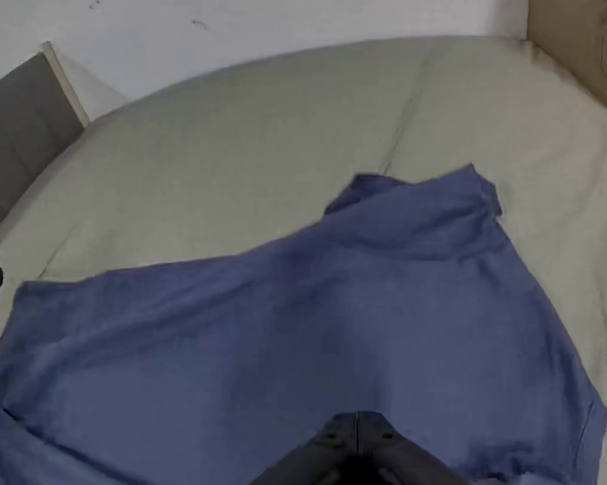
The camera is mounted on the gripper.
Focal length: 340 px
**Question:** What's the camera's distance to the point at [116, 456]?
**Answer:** The point at [116, 456] has a depth from the camera of 21.1 centimeters.

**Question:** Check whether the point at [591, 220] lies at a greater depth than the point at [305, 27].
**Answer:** no

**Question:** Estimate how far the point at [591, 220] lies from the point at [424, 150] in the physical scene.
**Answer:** The point at [424, 150] and the point at [591, 220] sit about 20.4 centimeters from each other.

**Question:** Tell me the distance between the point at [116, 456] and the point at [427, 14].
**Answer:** The point at [116, 456] and the point at [427, 14] are 108.7 centimeters apart.

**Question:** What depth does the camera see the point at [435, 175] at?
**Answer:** The scene depth at the point at [435, 175] is 33.8 centimeters.

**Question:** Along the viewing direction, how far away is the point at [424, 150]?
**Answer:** The point at [424, 150] has a depth from the camera of 37.6 centimeters.

